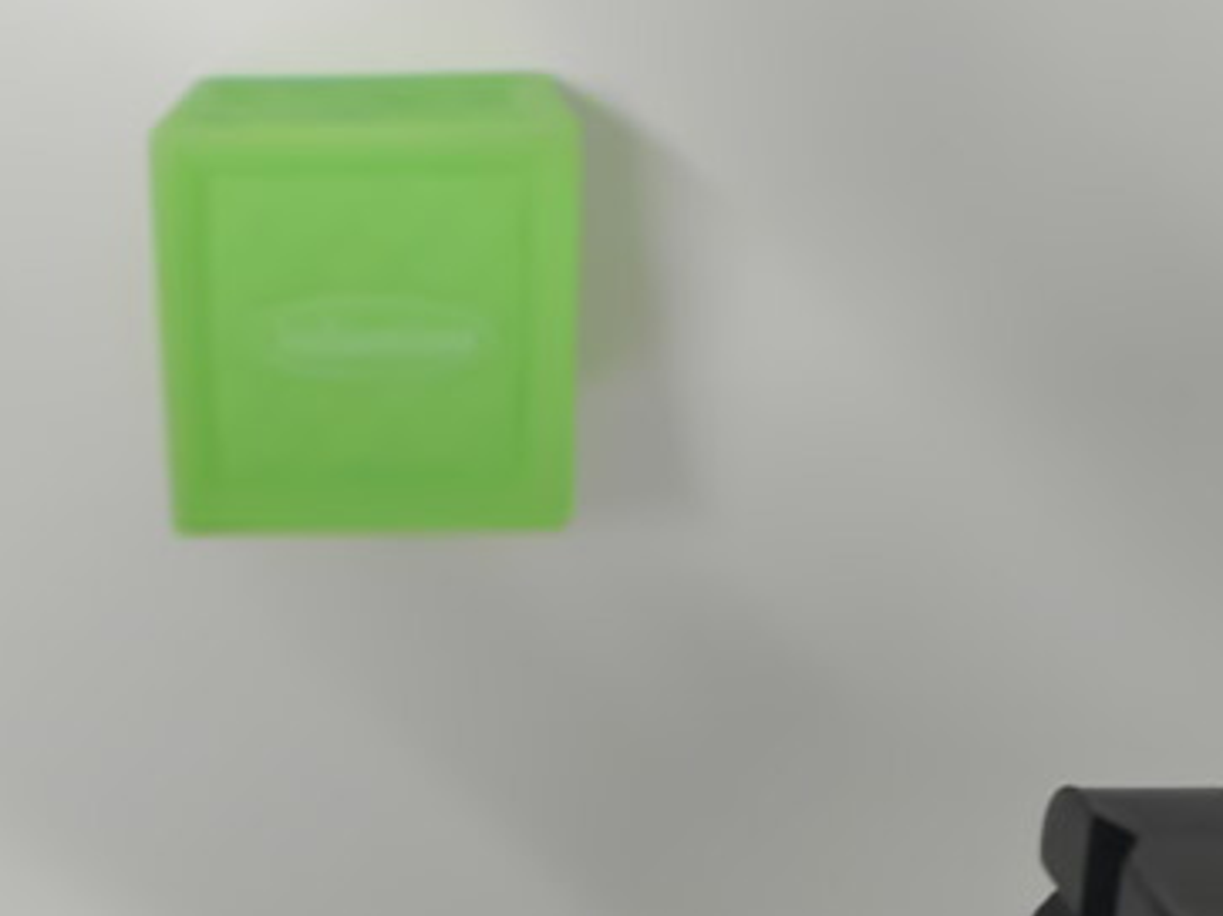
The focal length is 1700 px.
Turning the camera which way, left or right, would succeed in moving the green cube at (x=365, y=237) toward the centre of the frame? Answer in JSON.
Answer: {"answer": "left"}
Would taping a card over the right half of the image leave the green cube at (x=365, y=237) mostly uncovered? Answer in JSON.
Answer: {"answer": "yes"}
